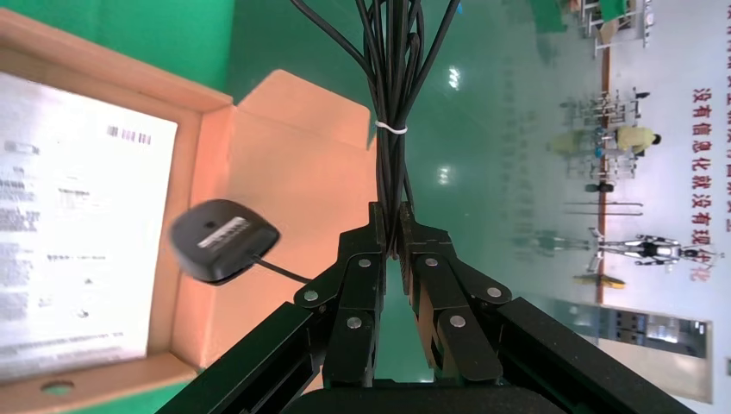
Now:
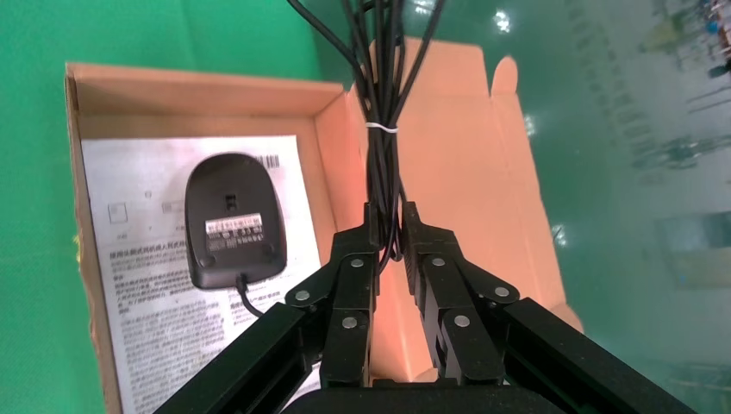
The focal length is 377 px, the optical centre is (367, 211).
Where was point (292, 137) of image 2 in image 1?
[174, 124]
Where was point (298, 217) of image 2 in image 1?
[153, 196]
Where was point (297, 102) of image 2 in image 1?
[186, 96]
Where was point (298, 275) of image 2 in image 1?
[133, 248]
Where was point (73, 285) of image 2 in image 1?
out of view
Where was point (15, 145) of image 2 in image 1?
out of view
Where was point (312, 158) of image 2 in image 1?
[188, 148]
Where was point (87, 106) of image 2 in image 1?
out of view
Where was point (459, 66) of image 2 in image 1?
[347, 117]
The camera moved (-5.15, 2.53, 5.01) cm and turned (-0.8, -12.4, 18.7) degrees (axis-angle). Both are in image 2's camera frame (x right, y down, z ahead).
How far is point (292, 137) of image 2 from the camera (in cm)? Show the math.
Same point in image 1: (174, 124)
Lens distortion: small
Without the rotation = (174, 124) rotated by (0.8, 12.4, -18.7) degrees = (250, 175)
Disparity in x = 250 - 292 = -42 px
Pixels from centre = 250 - 367 = -117 px
Depth = (focal length · move right - pixels from centre · move ahead) / disparity = (377 · (-5.15) - (-117) · 5.01) / (-42) = (-1941.55 - (-586.17)) / (-42) = -1355.38 / (-42) = 32.3 cm
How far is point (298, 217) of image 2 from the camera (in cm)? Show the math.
Same point in image 1: (153, 196)
Lens distortion: small
Without the rotation = (153, 196) rotated by (0.8, 12.4, -18.7) degrees = (254, 243)
Disparity in x = 254 - 298 = -44 px
Pixels from centre = 254 - 367 = -113 px
Depth = (focal length · move right - pixels from centre · move ahead) / disparity = (377 · (-5.15) - (-113) · 5.01) / (-44) = (-1941.55 - (-566.13)) / (-44) = -1375.42 / (-44) = 31.3 cm
